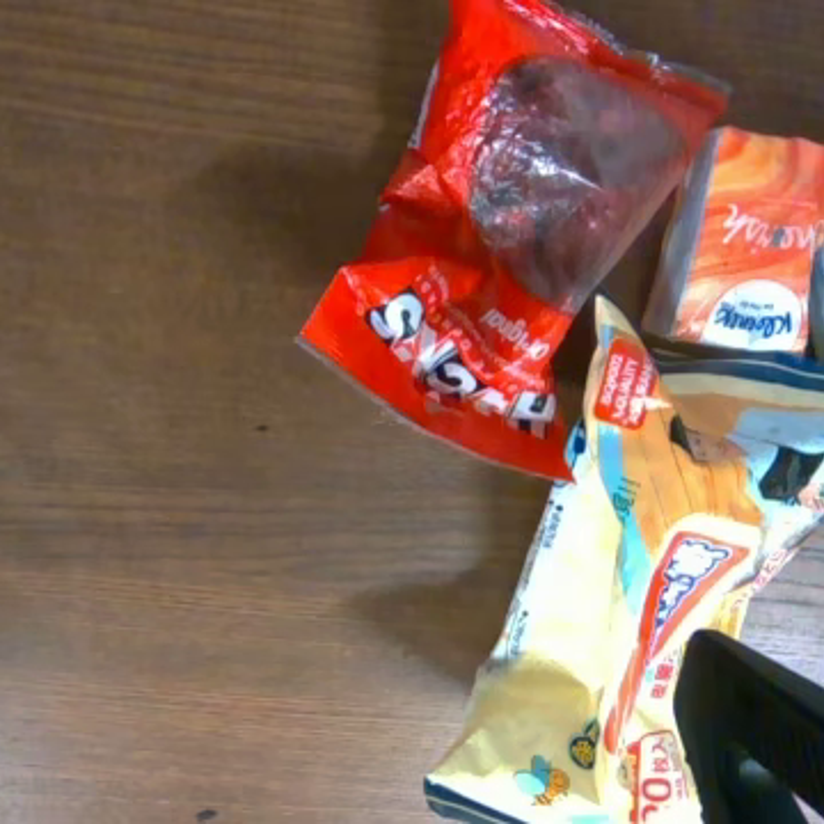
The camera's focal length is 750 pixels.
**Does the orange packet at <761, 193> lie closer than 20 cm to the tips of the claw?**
nope

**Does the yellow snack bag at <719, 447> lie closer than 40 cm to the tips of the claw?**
yep

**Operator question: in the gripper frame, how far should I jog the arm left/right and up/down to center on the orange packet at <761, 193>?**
right by 15.1 cm, up by 2.9 cm

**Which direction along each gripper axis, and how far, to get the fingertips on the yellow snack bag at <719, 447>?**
right by 13.0 cm, down by 4.3 cm, forward by 14.0 cm

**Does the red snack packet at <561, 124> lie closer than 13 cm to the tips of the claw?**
nope

